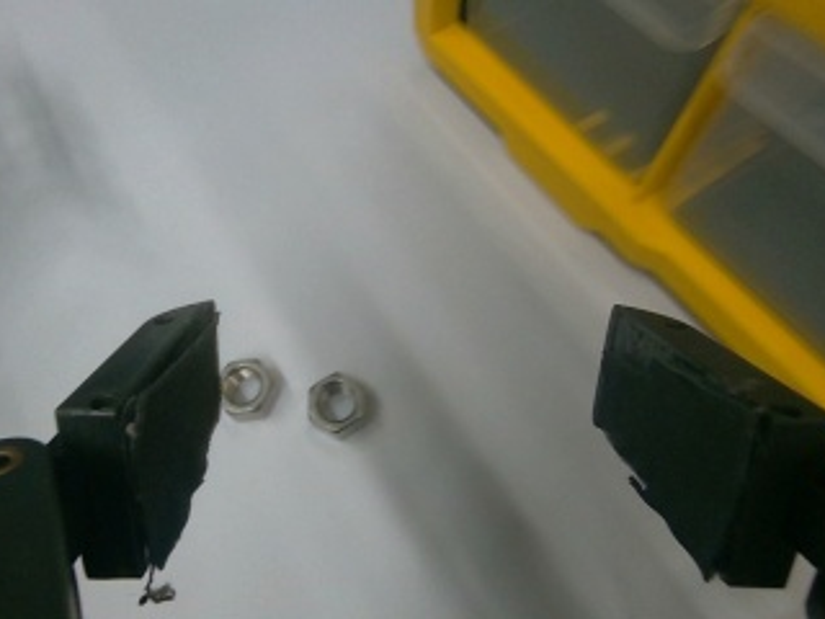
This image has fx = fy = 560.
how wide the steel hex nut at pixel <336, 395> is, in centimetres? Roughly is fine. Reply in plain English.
Measured across, the steel hex nut at pixel <336, 395> comes to 2 centimetres.
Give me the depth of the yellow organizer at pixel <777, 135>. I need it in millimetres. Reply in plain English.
The yellow organizer at pixel <777, 135> appears at a camera distance of 152 millimetres.
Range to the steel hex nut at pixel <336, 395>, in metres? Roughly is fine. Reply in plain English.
The steel hex nut at pixel <336, 395> lies at roughly 0.21 metres from the camera.
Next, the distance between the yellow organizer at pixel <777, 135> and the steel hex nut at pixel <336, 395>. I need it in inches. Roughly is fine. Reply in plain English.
The yellow organizer at pixel <777, 135> and the steel hex nut at pixel <336, 395> are 6 inches apart.
